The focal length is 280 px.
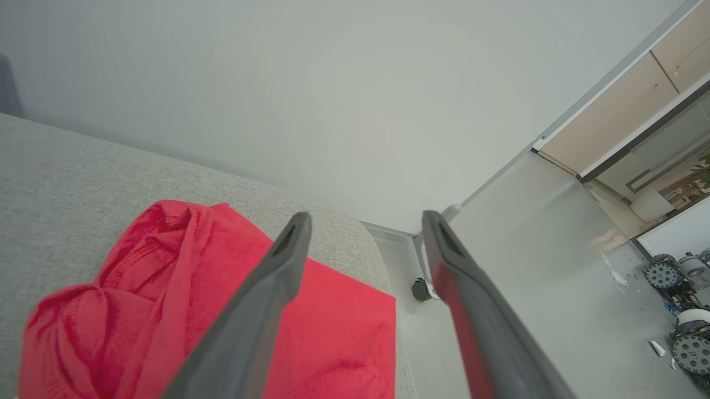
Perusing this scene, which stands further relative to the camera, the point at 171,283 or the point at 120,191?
the point at 120,191

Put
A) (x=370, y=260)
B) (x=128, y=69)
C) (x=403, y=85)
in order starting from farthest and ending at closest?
(x=403, y=85) → (x=128, y=69) → (x=370, y=260)

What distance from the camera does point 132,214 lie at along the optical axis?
0.674ft

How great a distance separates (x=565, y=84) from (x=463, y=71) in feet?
0.749

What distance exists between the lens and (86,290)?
13.8cm

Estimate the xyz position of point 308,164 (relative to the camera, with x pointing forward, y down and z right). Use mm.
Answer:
(608, -77, -102)

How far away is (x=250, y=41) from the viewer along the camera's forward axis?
1.362 ft

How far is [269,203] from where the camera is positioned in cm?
29.1

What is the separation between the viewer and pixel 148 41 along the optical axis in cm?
37.2

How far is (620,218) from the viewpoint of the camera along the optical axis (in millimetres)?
3202

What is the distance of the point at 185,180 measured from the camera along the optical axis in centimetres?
25.3

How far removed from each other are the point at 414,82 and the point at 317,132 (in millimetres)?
205

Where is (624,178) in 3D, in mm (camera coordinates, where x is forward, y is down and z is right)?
(3448, -272, 3467)

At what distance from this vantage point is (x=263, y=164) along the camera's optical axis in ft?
1.909

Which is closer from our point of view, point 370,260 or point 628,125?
point 370,260

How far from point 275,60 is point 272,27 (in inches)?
1.88

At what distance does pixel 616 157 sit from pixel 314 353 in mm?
4498

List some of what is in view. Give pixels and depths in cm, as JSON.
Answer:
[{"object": "garment", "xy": [164, 311], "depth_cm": 13.3}]
